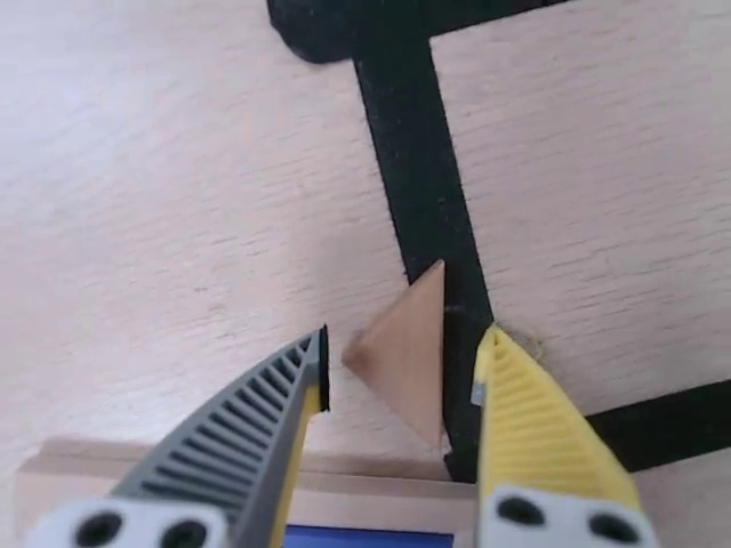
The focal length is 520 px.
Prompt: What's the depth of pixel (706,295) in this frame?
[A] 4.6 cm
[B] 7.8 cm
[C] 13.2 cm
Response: C

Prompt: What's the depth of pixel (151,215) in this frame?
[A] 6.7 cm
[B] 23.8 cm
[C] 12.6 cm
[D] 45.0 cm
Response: C

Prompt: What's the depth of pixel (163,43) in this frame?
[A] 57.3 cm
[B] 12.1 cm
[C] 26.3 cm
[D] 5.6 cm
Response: B

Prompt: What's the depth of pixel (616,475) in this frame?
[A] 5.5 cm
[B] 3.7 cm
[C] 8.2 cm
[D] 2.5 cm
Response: C

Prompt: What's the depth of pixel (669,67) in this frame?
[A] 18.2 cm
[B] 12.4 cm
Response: B

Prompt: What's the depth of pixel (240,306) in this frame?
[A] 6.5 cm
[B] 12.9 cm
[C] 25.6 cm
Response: B

